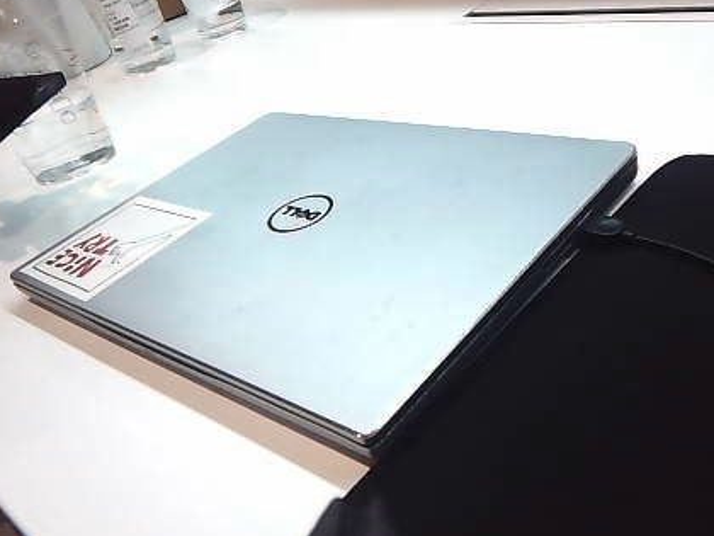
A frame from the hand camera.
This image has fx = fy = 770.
- tool tip to the silver laptop seen at (337, 250) (millimetres): 310
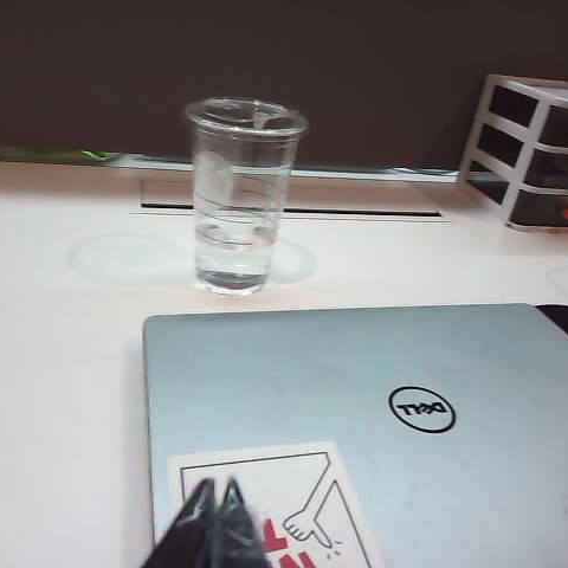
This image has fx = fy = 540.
- tool tip to the closed silver Dell laptop seen at (404, 414) (millimetres): 244
